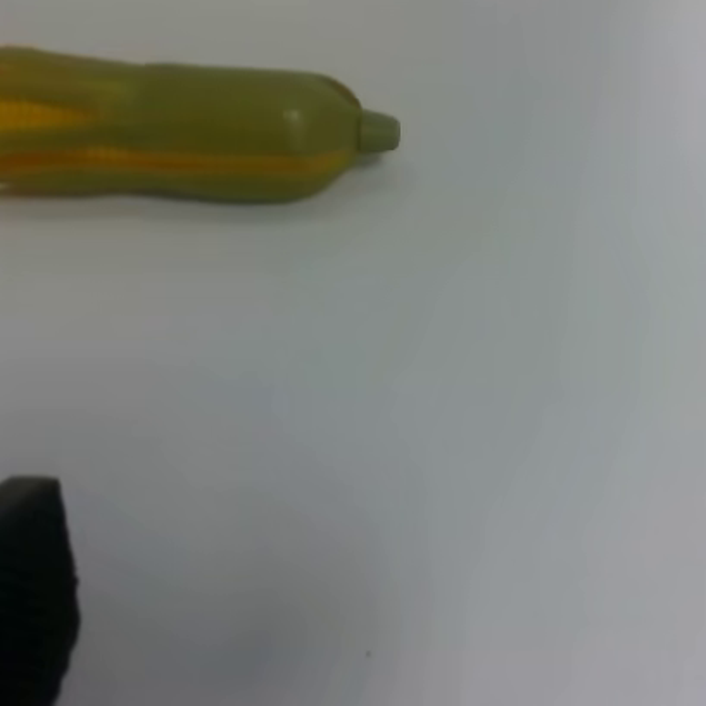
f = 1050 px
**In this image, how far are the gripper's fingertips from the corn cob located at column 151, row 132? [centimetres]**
30.3 cm.

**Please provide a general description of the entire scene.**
A toy corn cob with a green husk and strips of yellow kernels lies on a plain, pale surface, extending past the left edge of the view. A dark object, likely part of the gripper, is visible at the lower left. The rest of the surface is almost entirely empty.

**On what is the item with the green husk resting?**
On a plain, pale surface.

